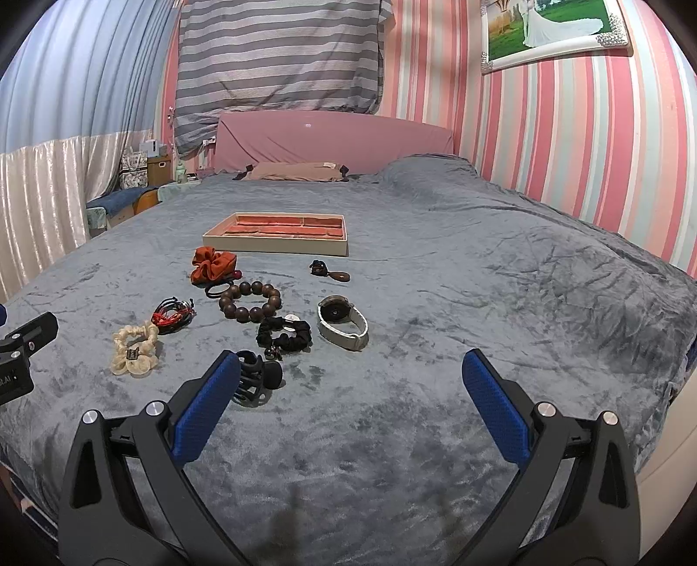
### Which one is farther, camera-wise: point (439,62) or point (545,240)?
point (439,62)

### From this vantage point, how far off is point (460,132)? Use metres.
1.92

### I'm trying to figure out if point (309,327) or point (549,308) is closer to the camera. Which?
point (309,327)

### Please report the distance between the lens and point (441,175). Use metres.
1.59

